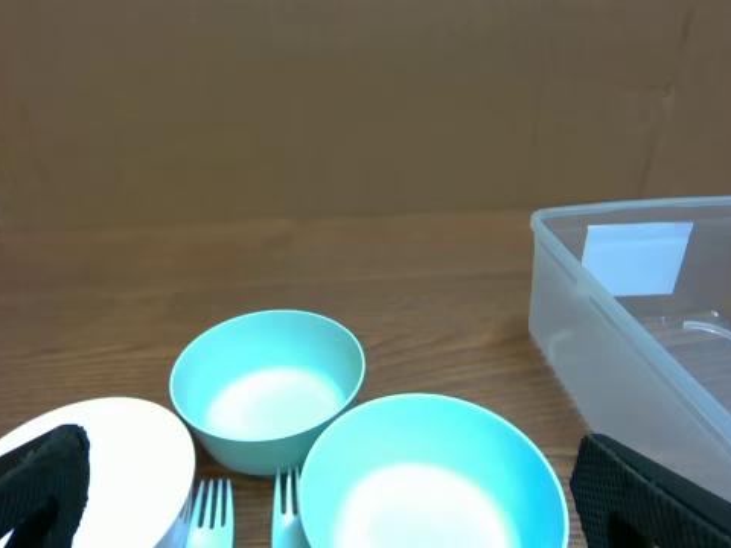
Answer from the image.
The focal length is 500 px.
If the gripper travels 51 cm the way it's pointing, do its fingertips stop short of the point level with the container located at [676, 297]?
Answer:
no
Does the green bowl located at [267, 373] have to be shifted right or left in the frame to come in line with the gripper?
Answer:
right
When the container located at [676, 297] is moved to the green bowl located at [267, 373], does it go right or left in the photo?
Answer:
left
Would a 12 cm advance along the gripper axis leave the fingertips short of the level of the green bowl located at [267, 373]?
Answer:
yes
